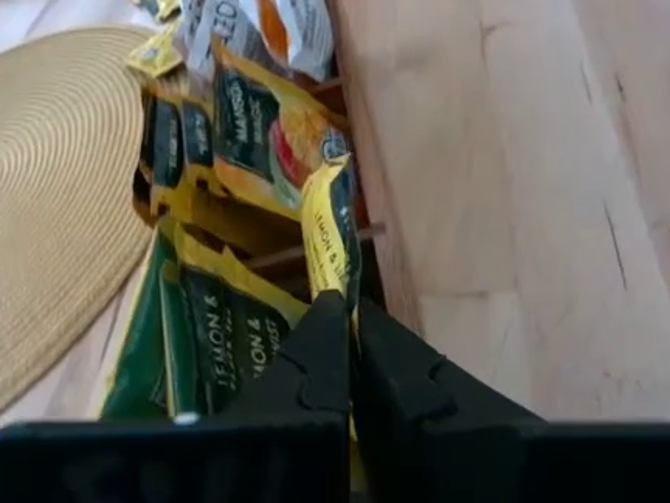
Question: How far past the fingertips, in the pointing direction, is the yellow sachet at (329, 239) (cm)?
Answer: About 1.3 cm

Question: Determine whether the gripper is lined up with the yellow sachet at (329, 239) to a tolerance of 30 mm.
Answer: Yes

